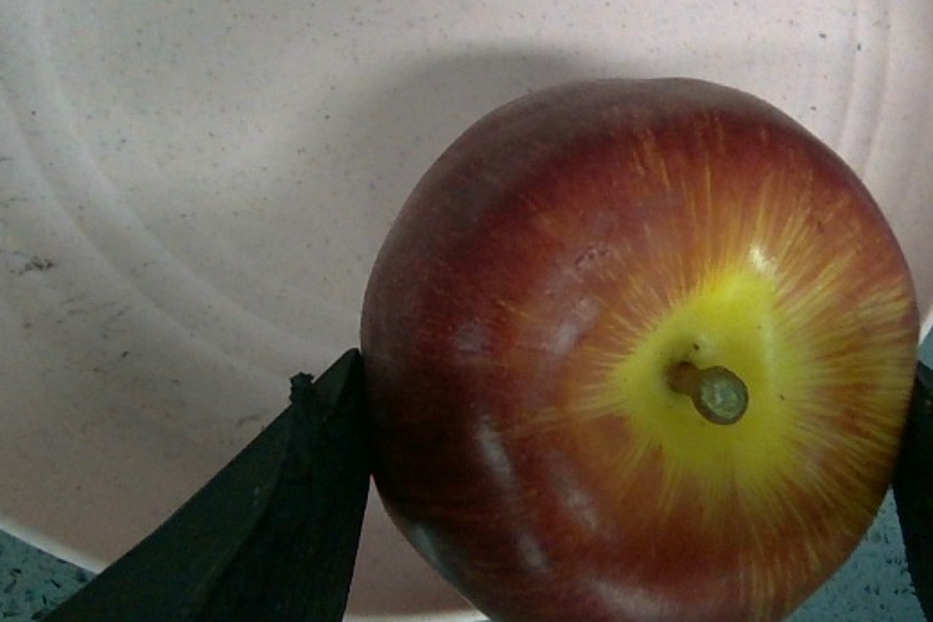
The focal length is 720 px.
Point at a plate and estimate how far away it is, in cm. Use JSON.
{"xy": [252, 13], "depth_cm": 13.1}
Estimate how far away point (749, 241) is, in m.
0.080
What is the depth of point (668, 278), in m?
0.078
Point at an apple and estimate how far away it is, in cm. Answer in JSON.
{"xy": [641, 316], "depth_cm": 7.8}
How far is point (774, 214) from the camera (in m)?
0.082
